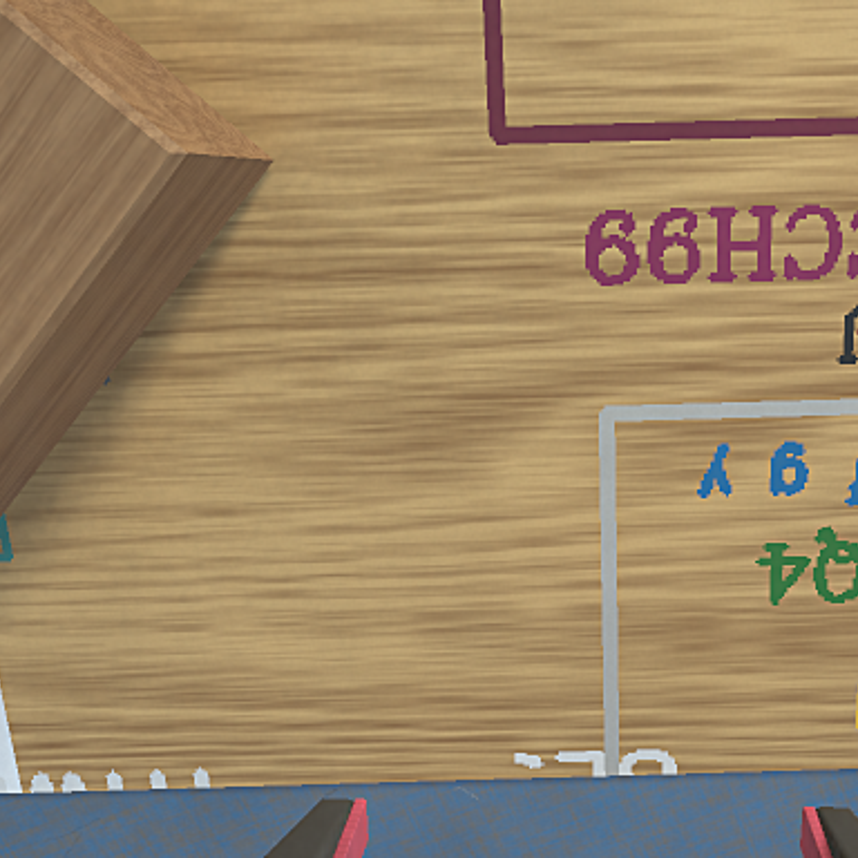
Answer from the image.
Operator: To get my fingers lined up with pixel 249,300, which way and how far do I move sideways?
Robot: Approximately 2.5 in to the left.
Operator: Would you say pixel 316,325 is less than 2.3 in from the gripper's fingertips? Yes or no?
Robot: No
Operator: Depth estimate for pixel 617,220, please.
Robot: I'd say 6.8 in.
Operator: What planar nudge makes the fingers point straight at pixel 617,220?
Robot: Needs 0.2 in to the right and 4.2 in up to point at pixel 617,220.
